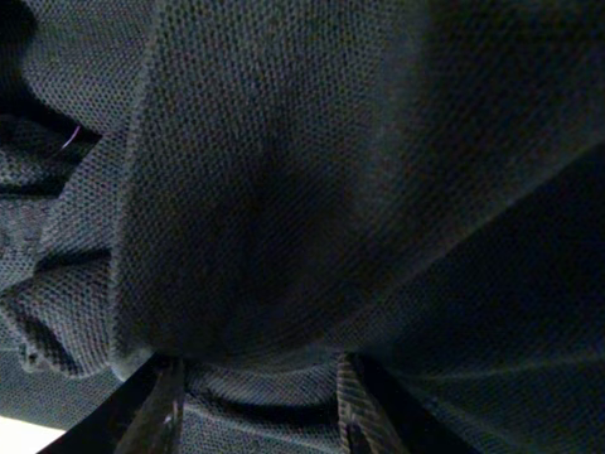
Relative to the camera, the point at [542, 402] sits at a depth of 0.088 meters.
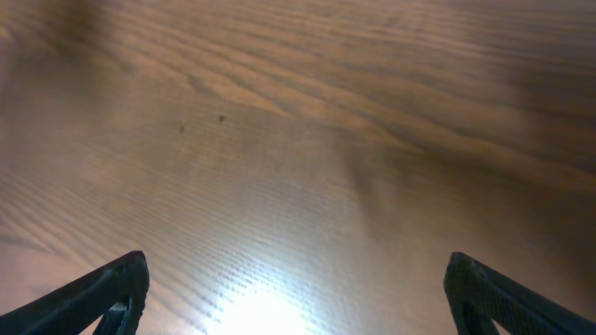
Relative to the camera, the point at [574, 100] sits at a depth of 0.192 meters.
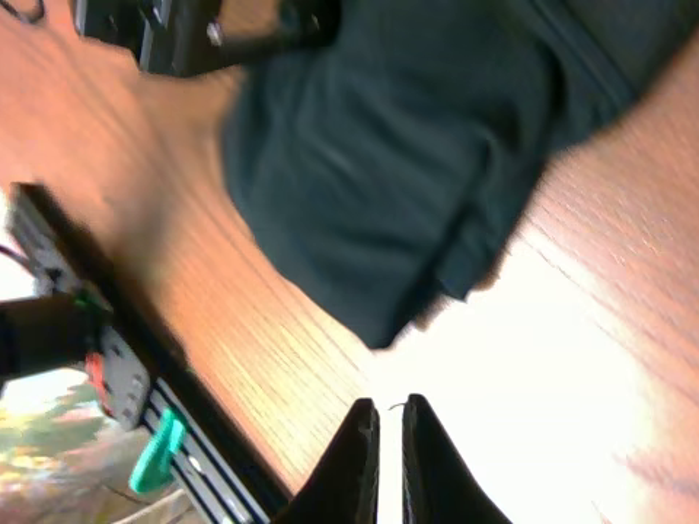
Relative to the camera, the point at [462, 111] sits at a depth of 0.212 meters.
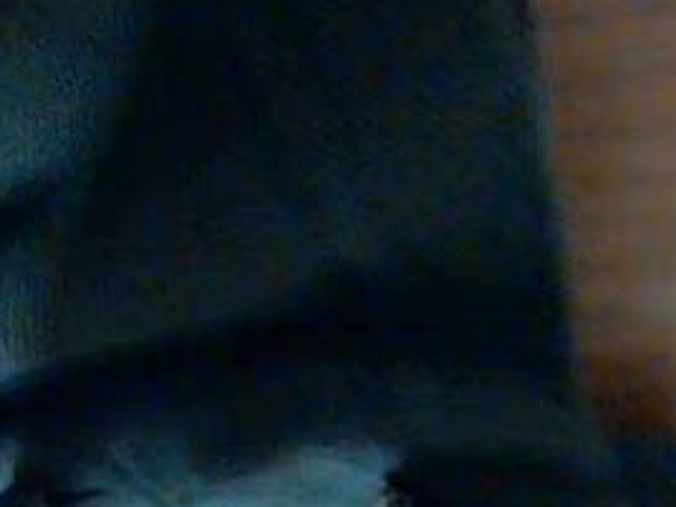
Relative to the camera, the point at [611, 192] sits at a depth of 0.086 meters.
